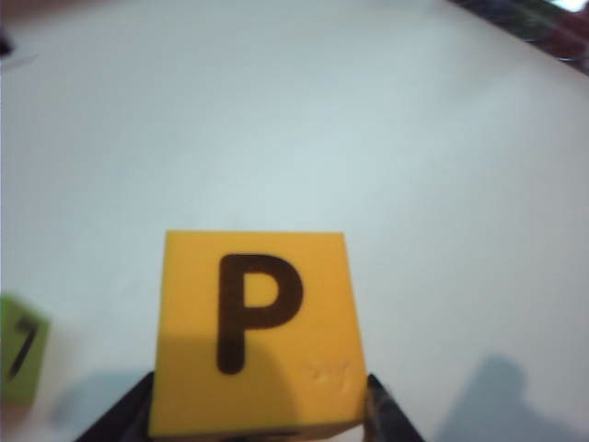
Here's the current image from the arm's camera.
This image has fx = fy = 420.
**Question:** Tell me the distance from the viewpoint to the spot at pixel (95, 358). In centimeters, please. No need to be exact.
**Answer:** 25

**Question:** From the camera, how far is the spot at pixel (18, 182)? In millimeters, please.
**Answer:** 297

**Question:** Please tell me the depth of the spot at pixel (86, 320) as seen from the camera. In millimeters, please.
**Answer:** 255

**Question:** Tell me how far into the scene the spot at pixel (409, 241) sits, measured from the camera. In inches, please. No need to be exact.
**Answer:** 12

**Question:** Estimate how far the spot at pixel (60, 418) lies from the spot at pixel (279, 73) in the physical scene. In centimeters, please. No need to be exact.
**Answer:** 30

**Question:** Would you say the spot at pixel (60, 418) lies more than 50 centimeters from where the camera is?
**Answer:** No.

